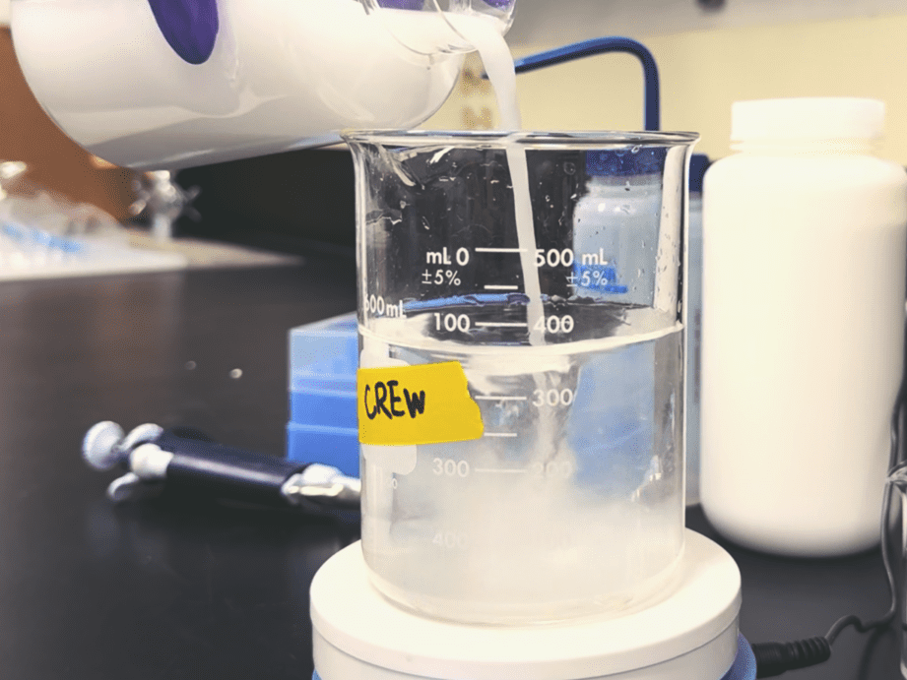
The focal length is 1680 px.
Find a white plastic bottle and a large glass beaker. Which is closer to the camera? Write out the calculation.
White plastic bottle: pixel (801, 325), depth: about 59.4 cm
Large glass beaker: pixel (530, 370), depth: about 47.6 cm
Comparison: 47.6 < 59.4
Closer to the camera: large glass beaker
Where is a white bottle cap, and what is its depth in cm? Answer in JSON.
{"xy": [809, 122], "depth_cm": 58.4}
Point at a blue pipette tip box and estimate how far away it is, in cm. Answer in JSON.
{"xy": [324, 395], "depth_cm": 67.6}
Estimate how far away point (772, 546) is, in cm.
60.7
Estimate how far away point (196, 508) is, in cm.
67.9
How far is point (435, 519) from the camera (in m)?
0.482
